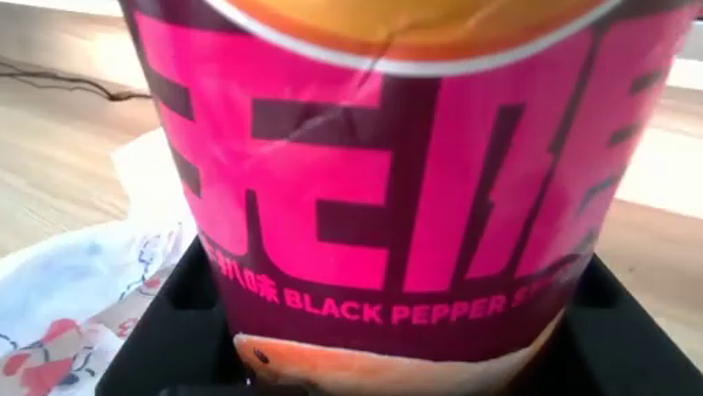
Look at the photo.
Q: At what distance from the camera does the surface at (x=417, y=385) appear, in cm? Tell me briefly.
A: The surface at (x=417, y=385) is at a depth of 6.9 centimeters.
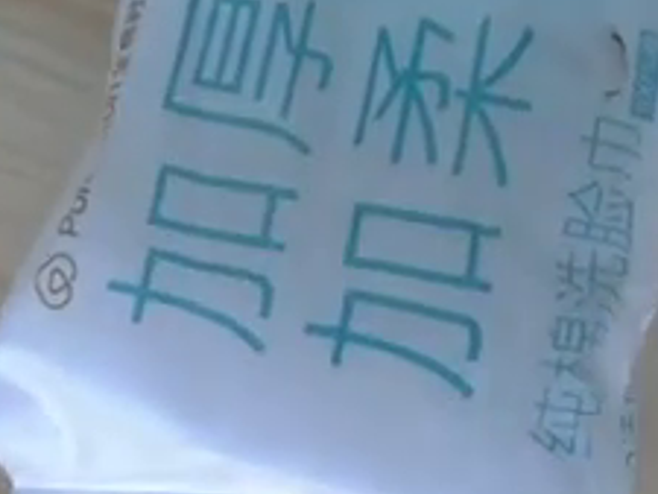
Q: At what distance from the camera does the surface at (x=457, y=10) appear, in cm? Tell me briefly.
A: The surface at (x=457, y=10) is at a depth of 15.0 centimeters.
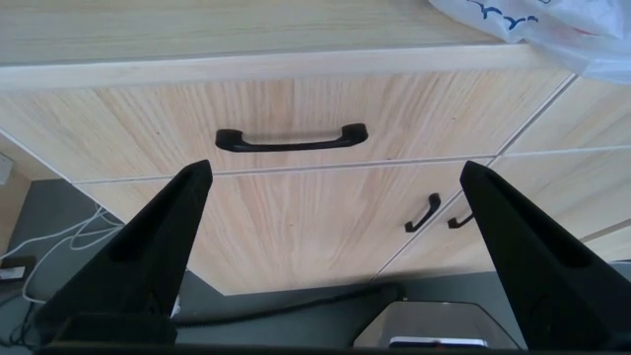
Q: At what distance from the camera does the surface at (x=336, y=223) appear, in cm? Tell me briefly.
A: The surface at (x=336, y=223) is at a depth of 48.9 centimeters.
